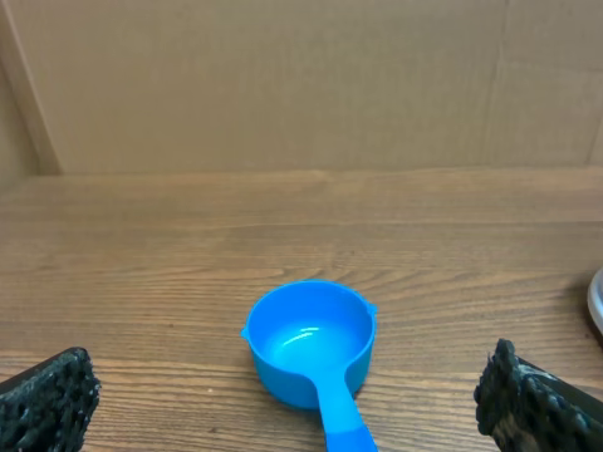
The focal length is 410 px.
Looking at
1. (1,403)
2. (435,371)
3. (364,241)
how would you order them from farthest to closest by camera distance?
(364,241) > (435,371) > (1,403)

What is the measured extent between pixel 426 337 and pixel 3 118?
70.8 cm

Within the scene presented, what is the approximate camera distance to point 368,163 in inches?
24.15

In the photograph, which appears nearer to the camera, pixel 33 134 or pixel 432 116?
pixel 432 116

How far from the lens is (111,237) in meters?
0.488

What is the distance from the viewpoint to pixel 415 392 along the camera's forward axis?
0.919ft

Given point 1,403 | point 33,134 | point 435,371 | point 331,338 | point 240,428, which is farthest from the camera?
point 33,134

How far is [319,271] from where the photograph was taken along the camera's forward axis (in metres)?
0.403

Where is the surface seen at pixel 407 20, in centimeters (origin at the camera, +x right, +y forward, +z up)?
(13.3, 51.4, 25.9)

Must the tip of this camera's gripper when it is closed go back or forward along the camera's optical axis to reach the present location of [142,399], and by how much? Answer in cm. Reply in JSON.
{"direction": "forward", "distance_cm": 19.2}

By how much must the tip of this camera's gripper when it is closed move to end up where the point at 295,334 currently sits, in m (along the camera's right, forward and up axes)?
(-0.002, 0.224, -0.051)

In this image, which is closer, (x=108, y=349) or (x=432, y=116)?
(x=108, y=349)

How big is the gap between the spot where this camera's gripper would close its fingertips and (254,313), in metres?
0.197

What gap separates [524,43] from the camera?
514 mm

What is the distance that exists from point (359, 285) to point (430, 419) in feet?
0.460

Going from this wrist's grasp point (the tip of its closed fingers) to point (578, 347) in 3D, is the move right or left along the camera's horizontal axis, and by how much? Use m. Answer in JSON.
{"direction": "right", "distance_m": 0.208}

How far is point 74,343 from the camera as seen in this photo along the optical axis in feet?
1.113

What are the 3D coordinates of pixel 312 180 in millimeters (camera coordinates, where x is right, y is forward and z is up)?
(15, 591, 66)

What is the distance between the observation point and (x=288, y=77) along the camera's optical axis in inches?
22.18

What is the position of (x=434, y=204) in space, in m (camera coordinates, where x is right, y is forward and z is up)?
(0.163, 0.504, 0.027)

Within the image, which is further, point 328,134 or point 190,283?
point 328,134

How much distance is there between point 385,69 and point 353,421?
462mm

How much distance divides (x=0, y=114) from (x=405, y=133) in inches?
24.79

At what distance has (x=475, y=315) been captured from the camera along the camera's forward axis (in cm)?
33.7

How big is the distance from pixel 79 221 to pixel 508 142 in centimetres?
59.5

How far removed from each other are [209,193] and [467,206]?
0.341 m

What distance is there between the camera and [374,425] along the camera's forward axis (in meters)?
0.261
